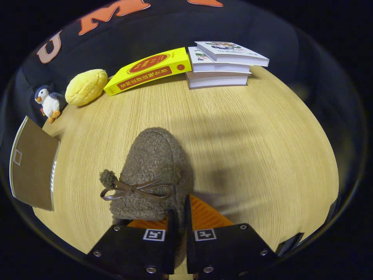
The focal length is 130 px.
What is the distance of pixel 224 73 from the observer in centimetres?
26.5

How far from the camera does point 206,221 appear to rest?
8.4cm

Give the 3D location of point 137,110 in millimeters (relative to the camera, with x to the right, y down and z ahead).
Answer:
(-111, -79, 270)

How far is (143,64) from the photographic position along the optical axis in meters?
0.316

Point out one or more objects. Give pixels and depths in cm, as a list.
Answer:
- worktop (259, 155): 18.1 cm

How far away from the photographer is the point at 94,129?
26.3 cm

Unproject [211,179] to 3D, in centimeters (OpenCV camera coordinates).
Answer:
(3.7, 6.5, 17.4)

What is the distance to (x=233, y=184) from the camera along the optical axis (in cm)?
16.5

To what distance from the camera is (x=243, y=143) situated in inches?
7.70

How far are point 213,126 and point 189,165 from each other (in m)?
0.090

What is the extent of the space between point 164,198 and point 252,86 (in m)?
0.349

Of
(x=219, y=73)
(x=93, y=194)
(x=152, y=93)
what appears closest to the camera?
(x=93, y=194)

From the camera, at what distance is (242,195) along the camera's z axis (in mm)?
154

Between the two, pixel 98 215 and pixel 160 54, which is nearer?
pixel 98 215

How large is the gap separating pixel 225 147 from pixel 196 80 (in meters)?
0.195

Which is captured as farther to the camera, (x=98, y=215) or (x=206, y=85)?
(x=206, y=85)

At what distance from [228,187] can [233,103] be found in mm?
189

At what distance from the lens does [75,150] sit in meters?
0.238
